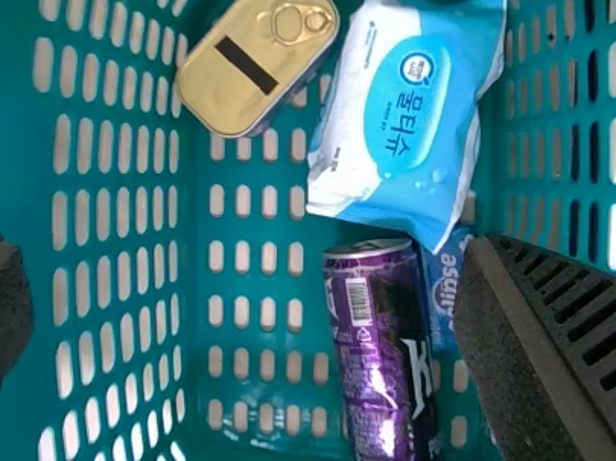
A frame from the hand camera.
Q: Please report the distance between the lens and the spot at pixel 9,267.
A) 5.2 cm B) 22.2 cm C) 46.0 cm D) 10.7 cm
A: D) 10.7 cm
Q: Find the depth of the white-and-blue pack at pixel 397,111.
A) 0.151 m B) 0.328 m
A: B) 0.328 m
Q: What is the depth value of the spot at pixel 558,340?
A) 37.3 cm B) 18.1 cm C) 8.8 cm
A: C) 8.8 cm
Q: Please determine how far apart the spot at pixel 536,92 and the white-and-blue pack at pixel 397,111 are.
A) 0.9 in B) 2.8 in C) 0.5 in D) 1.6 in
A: B) 2.8 in
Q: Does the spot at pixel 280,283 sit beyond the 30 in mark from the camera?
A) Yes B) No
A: B) No
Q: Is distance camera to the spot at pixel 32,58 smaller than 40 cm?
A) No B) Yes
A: B) Yes
